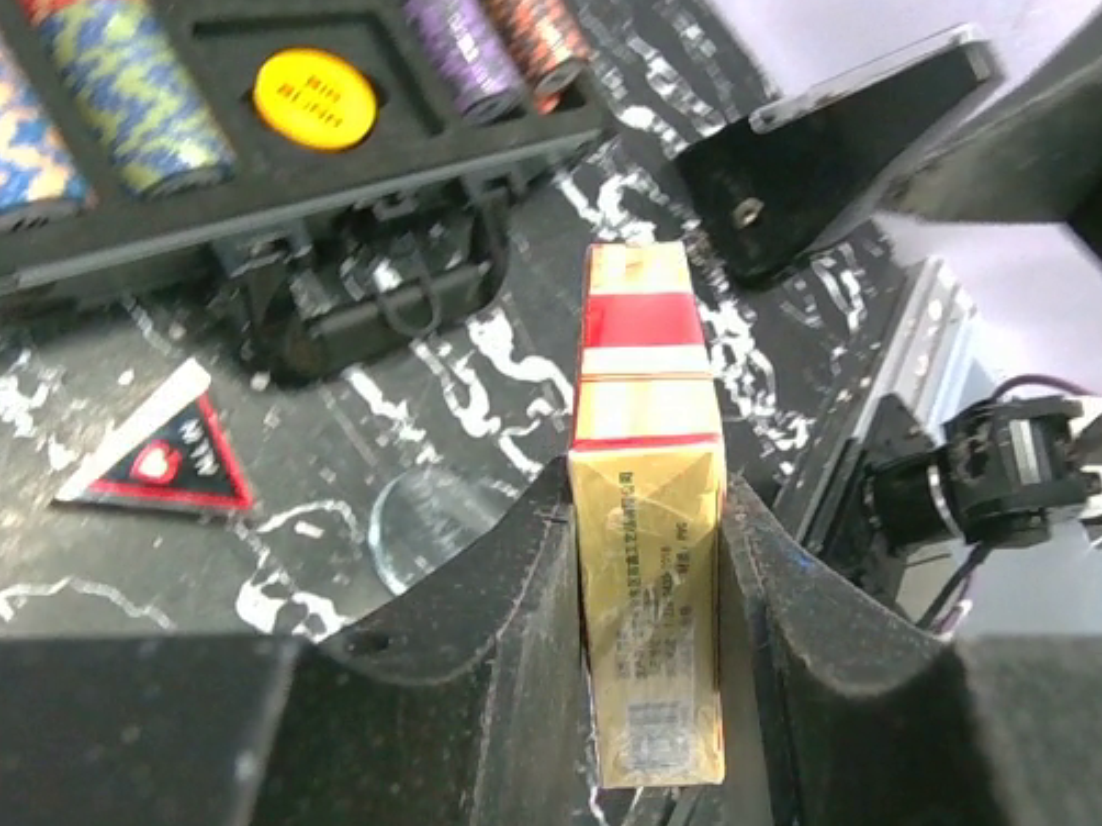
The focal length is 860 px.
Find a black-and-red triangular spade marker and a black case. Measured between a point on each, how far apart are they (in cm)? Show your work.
Black-and-red triangular spade marker: at (167, 460), depth ≈ 31.7 cm
Black case: at (295, 231), depth ≈ 33.3 cm
Difference across the image ≈ 9.6 cm
Depth difference = 33.3 - 31.7 = 1.6 cm
Total distance = √(difference across the image² + depth difference²) = √(9.6² + 1.6²) = 9.7 cm
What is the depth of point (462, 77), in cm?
40.3
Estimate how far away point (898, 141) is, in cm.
51.1
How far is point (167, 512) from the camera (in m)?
0.316
